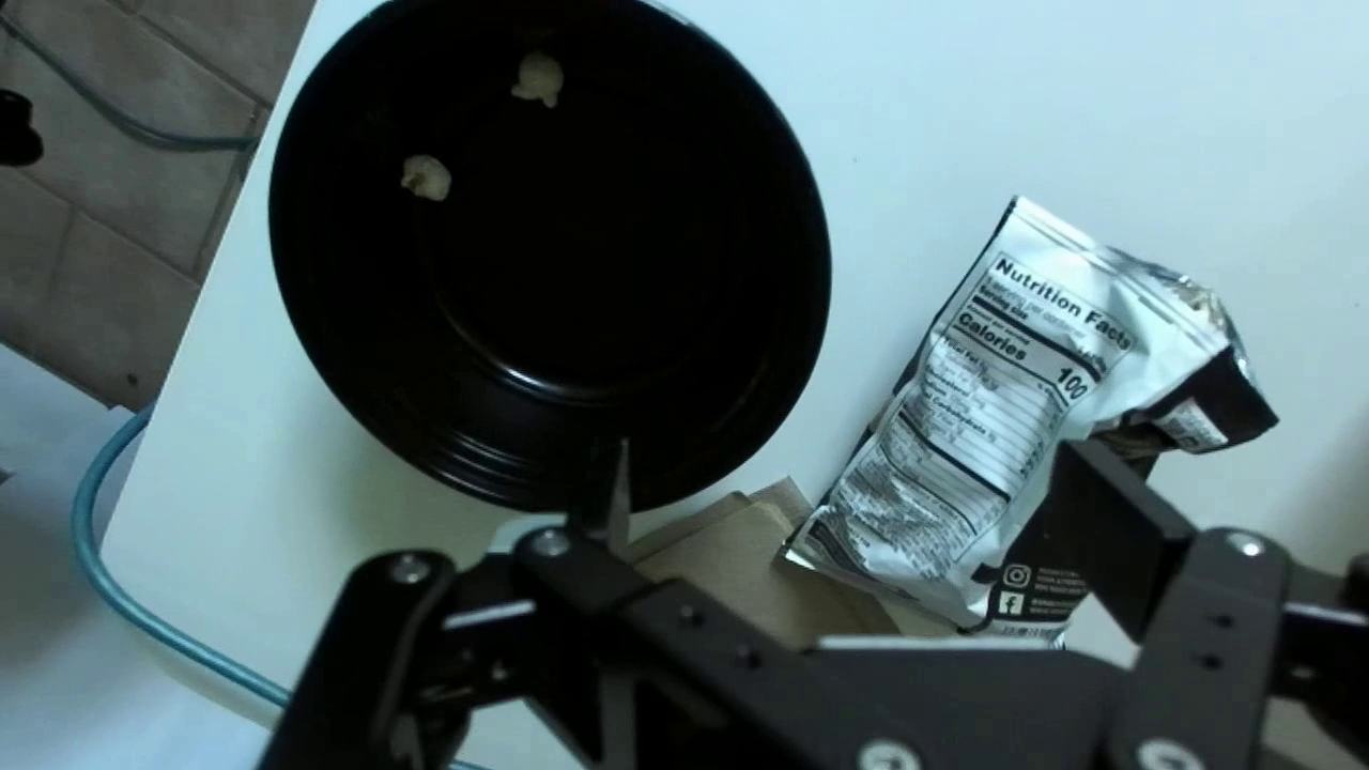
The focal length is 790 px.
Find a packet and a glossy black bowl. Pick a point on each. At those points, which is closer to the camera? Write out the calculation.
Packet: at (1081, 345), depth ≈ 24.8 cm
Glossy black bowl: at (558, 311), depth ≈ 30.9 cm
Depths: 24.8 < 30.9
Closer to the camera: packet
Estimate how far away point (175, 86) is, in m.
1.07
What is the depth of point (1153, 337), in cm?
22.8
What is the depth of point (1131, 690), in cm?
7.7
